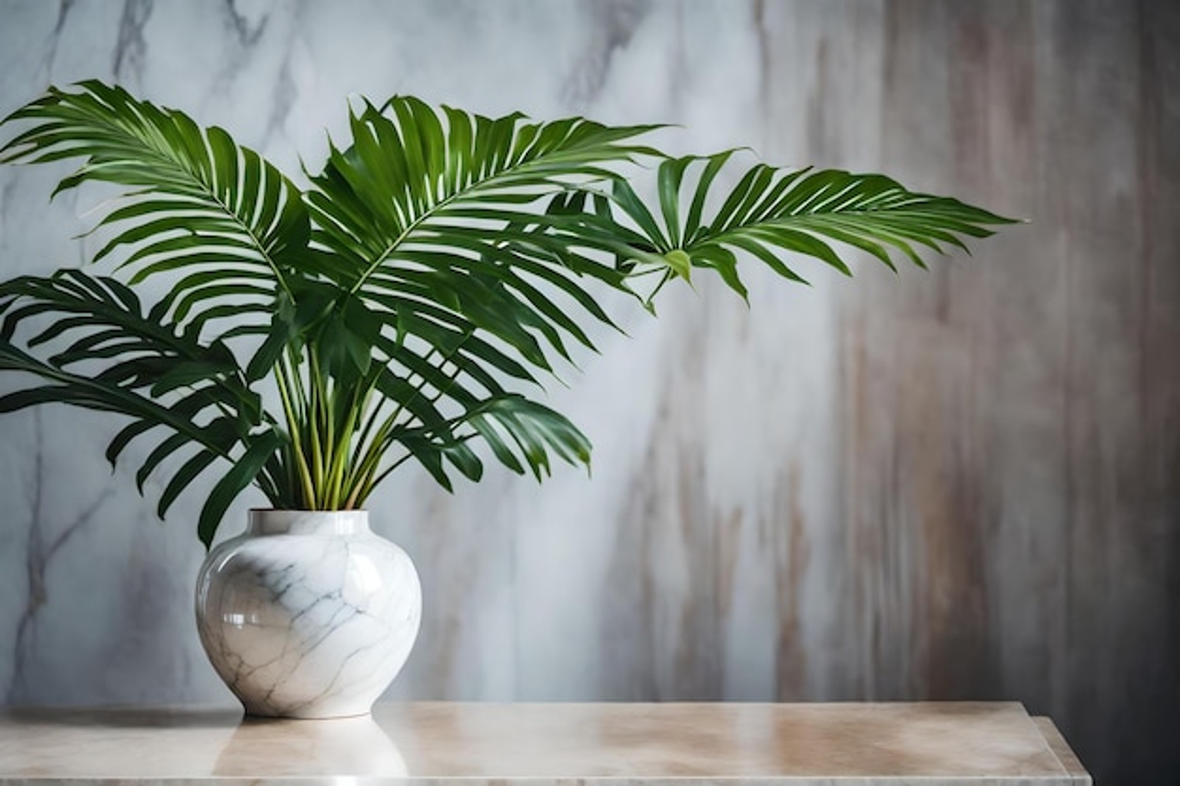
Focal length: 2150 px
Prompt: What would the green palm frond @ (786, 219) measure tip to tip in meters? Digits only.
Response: 0.41

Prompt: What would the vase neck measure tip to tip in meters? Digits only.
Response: 0.12

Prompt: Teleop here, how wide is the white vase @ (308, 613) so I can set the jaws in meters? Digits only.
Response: 0.22

